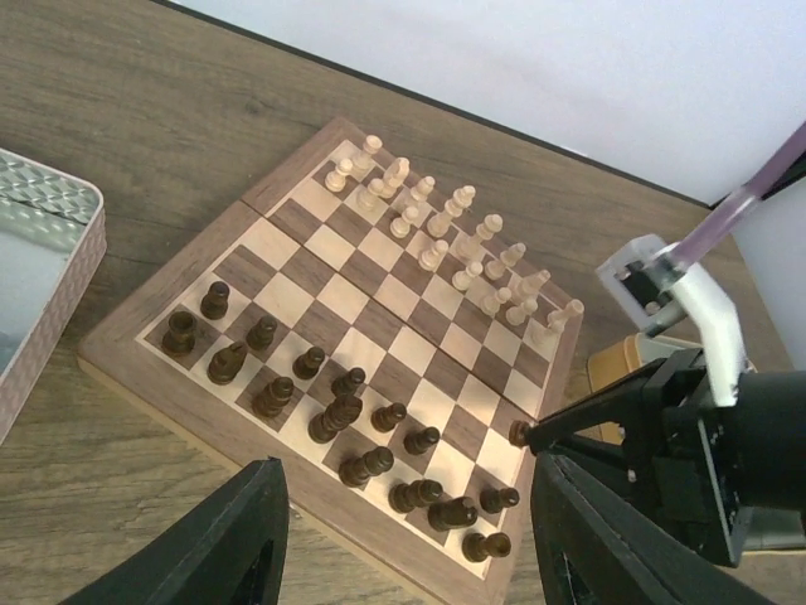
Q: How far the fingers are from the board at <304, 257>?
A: 271 mm
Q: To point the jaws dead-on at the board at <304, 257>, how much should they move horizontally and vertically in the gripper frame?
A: left by 74 mm, then down by 43 mm
